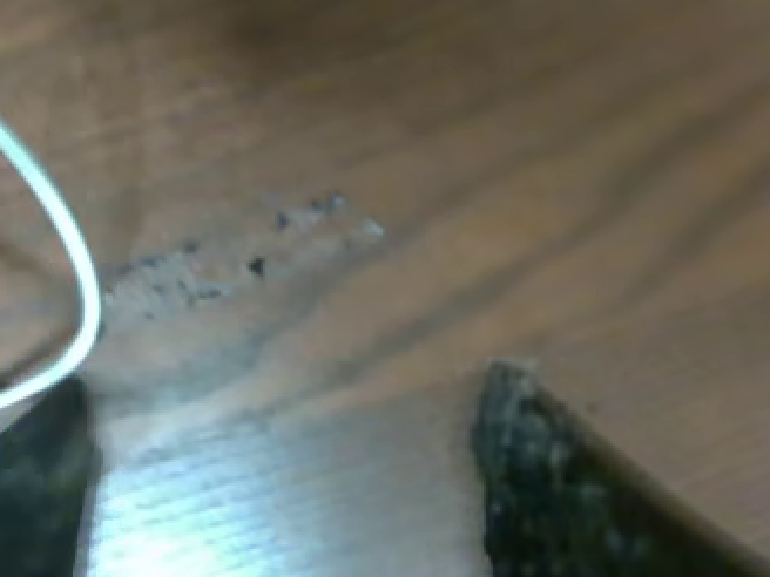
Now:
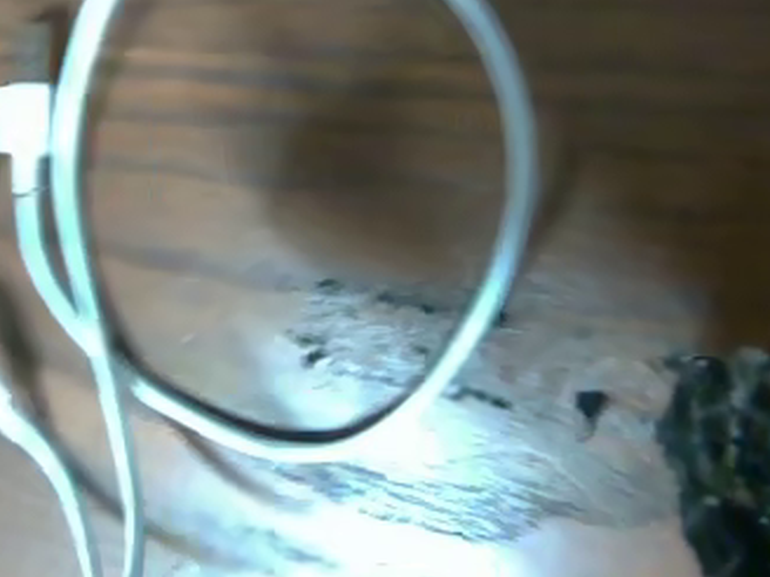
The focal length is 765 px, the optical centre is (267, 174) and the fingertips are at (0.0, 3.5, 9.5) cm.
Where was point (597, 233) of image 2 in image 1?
[219, 178]
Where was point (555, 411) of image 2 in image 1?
[243, 281]
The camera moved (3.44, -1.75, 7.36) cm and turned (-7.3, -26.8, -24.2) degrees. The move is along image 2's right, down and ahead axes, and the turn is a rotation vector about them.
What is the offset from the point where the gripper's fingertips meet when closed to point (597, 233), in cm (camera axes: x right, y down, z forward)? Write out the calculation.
In image 1: (219, 178)
Lens distortion: small
Corrected for the turn = (219, 178) rotated by (7.3, 26.8, 24.2) degrees = (610, 136)
Shift in y = 136 - 233 = -97 px
Pixels from centre = 136 - 174 = -38 px
Depth = (focal length * move down - pixels from centre * move ahead) / shift = (765 * (-1.75) - (-38) * 7.36) / (-97) = (-1338.75 - (-279.68)) / (-97) = -1059.07 / (-97) = 10.9 cm
Right of the camera = (x - centre x) * depth / focal length = (597 - 267) * 10.9 / 765 = 4.7 cm
Down from the camera = (y - centre y) * depth / focal length = (233 - 174) * 10.9 / 765 = 0.8 cm
Offset = (right, down, depth) - fingertips = (4.7, 0.8, 10.9) - (0.0, 3.5, 9.5) = (4.7, -2.7, 1.4) cm
Between the fingers? no
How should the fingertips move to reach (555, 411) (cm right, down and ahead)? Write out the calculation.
In image 1: (243, 281)
Lens distortion: small
Corrected for the turn = (243, 281) rotated by (7.3, 26.8, 24.2) degrees = (585, 248)
Shift in y = 248 - 411 = -163 px
Pixels from centre = 248 - 174 = 74 px
Depth = (focal length * move down - pixels from centre * move ahead) / shift = (765 * (-1.75) - 74 * 7.36) / (-163) = (-1338.75 - 544.64) / (-163) = -1883.39 / (-163) = 11.6 cm
Right of the camera = (x - centre x) * depth / focal length = (555 - 267) * 11.6 / 765 = 4.4 cm
Down from the camera = (y - centre y) * depth / focal length = (411 - 174) * 11.6 / 765 = 3.6 cm
Offset = (right, down, depth) - fingertips = (4.4, 3.6, 11.6) - (0.0, 3.5, 9.5) = (4.4, 0.1, 2.1) cm
Between the fingers? no
